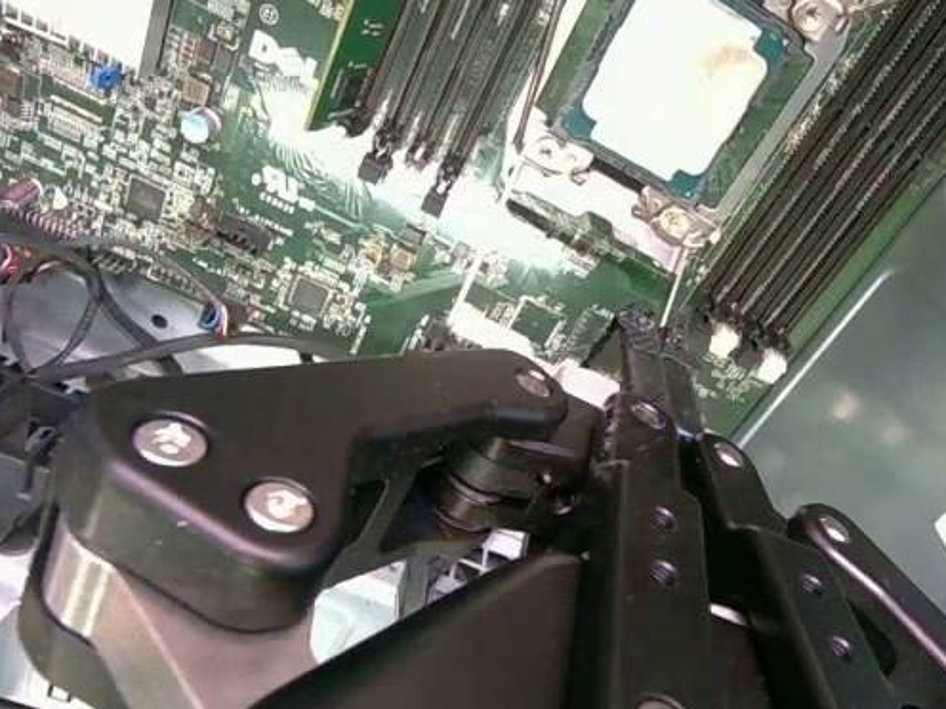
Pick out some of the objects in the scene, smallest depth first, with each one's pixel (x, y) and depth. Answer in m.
black cable: [94, 286], 0.253 m
black cable: [113, 363], 0.254 m
black cable: [115, 313], 0.262 m

